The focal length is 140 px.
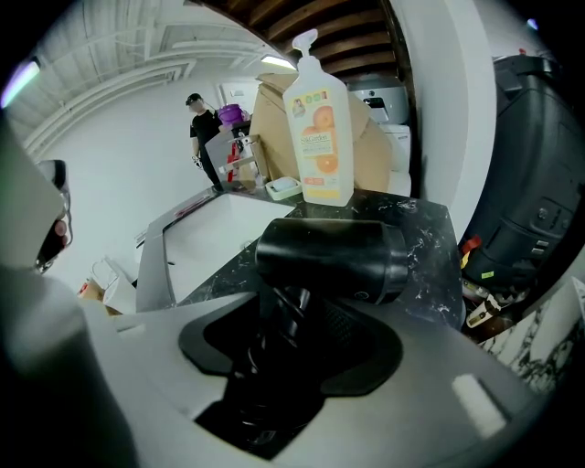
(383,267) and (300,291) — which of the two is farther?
(300,291)

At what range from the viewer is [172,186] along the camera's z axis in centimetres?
169.9

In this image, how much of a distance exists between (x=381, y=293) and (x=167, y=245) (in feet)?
1.646

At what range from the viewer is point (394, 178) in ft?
1.709

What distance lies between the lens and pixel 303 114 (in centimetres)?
17.8

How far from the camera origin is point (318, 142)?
0.641 ft

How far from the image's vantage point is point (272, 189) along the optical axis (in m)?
0.381

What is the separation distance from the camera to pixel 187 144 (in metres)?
1.667

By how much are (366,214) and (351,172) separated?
7.8 cm

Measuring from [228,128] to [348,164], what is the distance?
0.790 m

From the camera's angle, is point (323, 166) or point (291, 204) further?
point (291, 204)

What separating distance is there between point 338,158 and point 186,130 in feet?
8.612

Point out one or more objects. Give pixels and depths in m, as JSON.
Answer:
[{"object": "hair dryer", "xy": [334, 260], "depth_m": 0.088}]

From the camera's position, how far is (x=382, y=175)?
0.373m

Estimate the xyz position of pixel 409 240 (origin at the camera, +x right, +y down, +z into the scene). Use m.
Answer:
(0.164, 0.015, 0.156)

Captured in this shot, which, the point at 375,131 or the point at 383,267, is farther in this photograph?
the point at 375,131

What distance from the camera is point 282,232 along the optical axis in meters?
0.105

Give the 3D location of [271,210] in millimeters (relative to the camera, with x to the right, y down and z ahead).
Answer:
(-50, -48, 340)
